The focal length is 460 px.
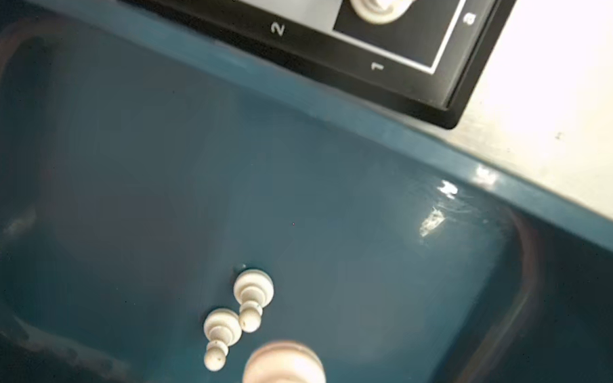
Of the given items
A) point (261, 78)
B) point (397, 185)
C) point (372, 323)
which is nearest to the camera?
point (261, 78)

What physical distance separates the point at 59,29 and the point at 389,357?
173mm

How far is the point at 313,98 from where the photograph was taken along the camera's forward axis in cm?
9.3

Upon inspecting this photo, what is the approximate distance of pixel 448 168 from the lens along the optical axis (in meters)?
0.10

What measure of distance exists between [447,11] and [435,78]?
0.058 ft

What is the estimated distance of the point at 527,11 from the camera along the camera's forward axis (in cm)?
15.1

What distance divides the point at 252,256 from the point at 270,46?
3.05 inches

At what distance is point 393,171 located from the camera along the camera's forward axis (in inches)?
6.51

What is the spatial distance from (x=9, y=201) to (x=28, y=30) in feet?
0.21

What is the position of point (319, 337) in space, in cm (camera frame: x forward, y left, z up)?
(19.2, -0.5, -5.8)

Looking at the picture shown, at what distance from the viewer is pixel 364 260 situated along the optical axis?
179 mm

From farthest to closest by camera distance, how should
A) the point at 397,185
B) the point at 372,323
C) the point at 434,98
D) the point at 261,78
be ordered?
1. the point at 372,323
2. the point at 397,185
3. the point at 434,98
4. the point at 261,78

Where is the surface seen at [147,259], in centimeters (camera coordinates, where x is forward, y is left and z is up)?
(17.9, 6.5, -2.6)

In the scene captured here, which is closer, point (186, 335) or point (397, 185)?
point (397, 185)

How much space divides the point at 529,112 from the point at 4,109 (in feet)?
0.60

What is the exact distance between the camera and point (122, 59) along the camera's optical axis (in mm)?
151

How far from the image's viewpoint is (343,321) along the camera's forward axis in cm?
18.9

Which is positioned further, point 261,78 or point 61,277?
point 61,277

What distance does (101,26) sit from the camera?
88mm

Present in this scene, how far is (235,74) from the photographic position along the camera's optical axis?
9.1 centimetres

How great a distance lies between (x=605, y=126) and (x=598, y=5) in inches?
1.49

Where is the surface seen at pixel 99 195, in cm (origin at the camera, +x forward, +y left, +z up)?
(16.9, 8.0, -0.2)

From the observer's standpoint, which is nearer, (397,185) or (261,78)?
(261,78)
